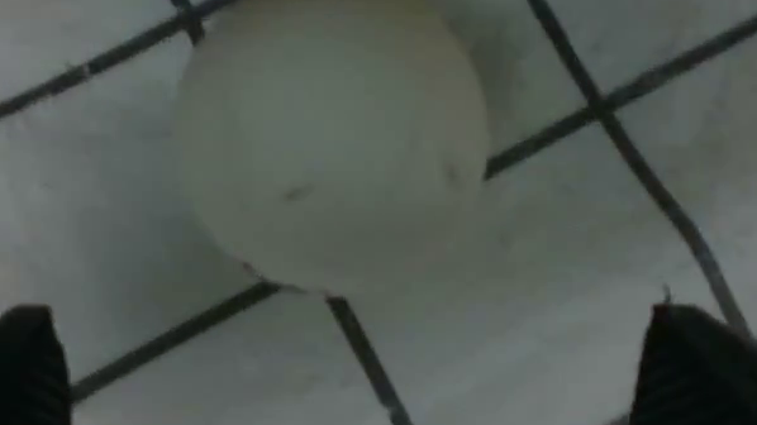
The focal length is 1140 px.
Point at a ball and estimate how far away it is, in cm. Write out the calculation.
Pixel: (332, 110)
Edges: (175, 134), (487, 134)
Size in pixels = 487 − 175 = 312 px
Physical size ≈ 3.9 cm
Distance = focal length × physical size / size in pixels = 1140 × 3.9 / 312 = 14.2 cm
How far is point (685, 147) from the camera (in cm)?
17.0
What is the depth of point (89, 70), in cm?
17.0
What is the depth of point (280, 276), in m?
0.141
